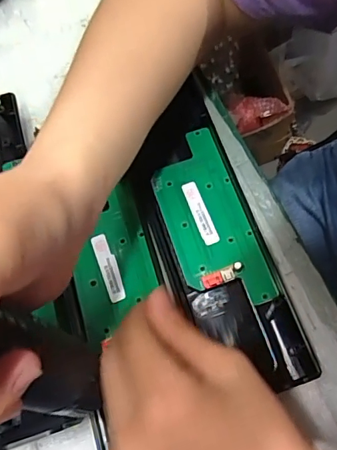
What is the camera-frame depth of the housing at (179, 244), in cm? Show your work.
Edge pixels: (162, 113), (283, 391)
True size across the line of sight ~ 21.1 cm
Size in the image = sqrt((283 - 162)**2 + (391 - 113)**2) = 303 px
Focal length ~ 450 px
Depth = focal length * true size / size in the image = 450 * 21.1 / 303 = 31.3 cm
